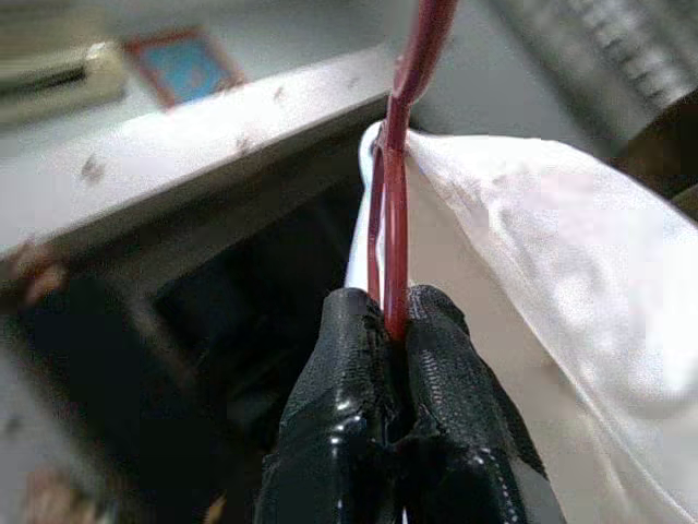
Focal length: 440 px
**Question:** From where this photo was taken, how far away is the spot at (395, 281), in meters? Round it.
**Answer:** 0.08 meters

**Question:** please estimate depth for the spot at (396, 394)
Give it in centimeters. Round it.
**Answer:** 7 centimeters

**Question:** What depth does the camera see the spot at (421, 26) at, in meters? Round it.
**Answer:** 0.08 meters

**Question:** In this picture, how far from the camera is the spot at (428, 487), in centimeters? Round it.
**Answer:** 6 centimeters

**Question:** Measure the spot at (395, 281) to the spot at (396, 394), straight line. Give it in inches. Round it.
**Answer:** 1 inch

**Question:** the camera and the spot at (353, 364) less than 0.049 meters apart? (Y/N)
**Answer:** N

